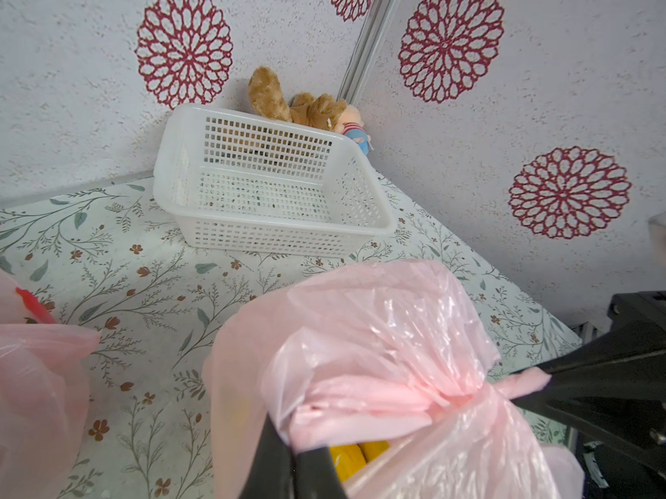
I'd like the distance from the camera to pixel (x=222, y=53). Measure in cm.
46.4 centimetres.
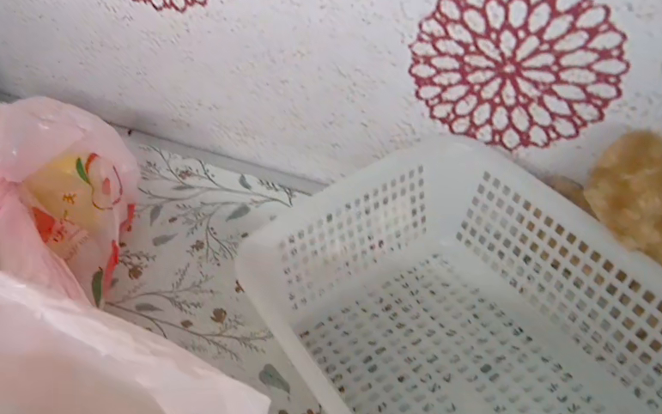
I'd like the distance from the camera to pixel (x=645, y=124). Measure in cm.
57.3 centimetres.
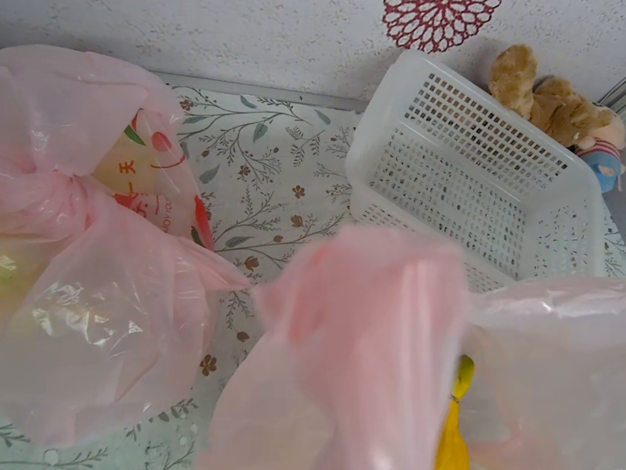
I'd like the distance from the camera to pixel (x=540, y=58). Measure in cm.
57.9 centimetres.
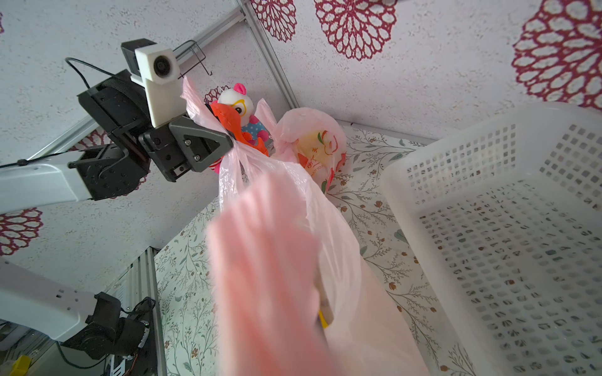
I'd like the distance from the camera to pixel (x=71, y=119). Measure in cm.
53.4 centimetres.
